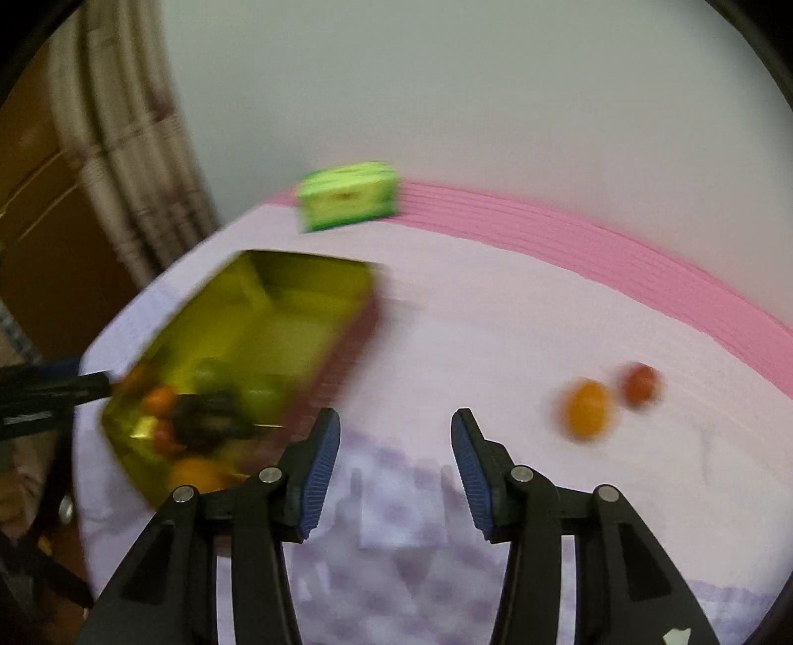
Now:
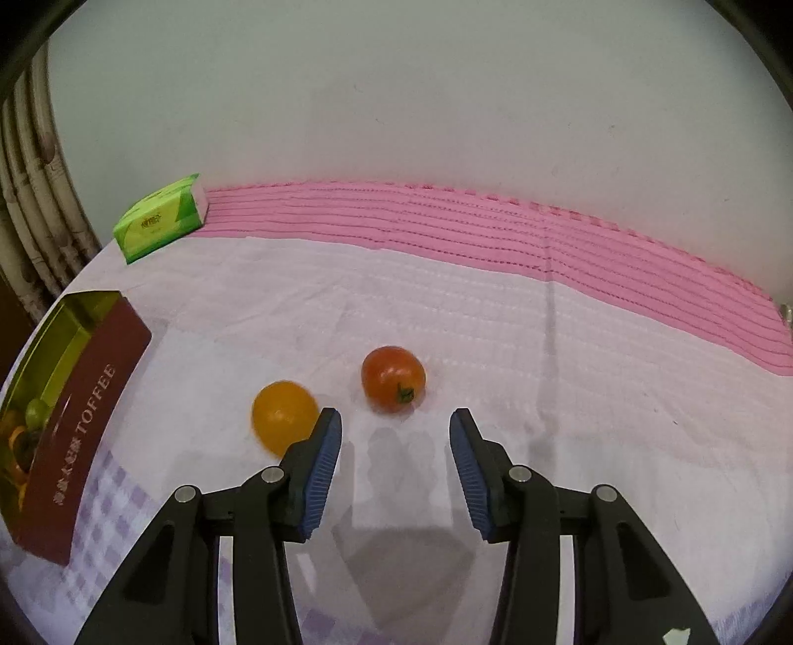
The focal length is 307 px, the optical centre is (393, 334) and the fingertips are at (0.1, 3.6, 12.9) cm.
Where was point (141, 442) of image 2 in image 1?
[410, 423]
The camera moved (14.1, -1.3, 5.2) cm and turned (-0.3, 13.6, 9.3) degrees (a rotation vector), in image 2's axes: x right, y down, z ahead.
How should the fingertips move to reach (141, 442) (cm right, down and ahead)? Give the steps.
Same point in image 1: (410, 423)
Lens distortion: too large to triangulate
Depth by eye ≈ 13.9 cm
Right of the camera ≈ -16.5 cm
Down from the camera ≈ 7.1 cm
From the fingertips = (right, down, depth) - fingertips = (-16.5, 7.1, 13.9) - (0.1, 3.6, 12.9) = (-16.6, 3.5, 1.0) cm
Would closing now pinch that exact spot? no
